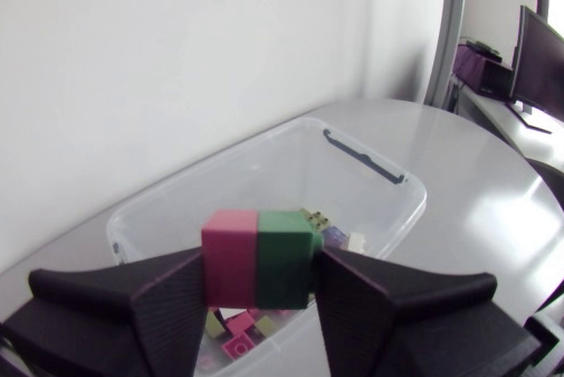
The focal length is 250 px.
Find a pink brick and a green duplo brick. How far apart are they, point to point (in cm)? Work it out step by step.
Pink brick: at (229, 233), depth ≈ 8.8 cm
Green duplo brick: at (288, 239), depth ≈ 8.8 cm
Difference across the image ≈ 2.1 cm
Depth difference = 8.8 − 8.8 = 0.0 cm
Straight-line distance = √(difference across the image² + depth difference²) = √(2.1² + 0.0²) = 2.1 cm
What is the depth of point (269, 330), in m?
0.264
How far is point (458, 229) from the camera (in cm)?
37.1
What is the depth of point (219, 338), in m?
0.279
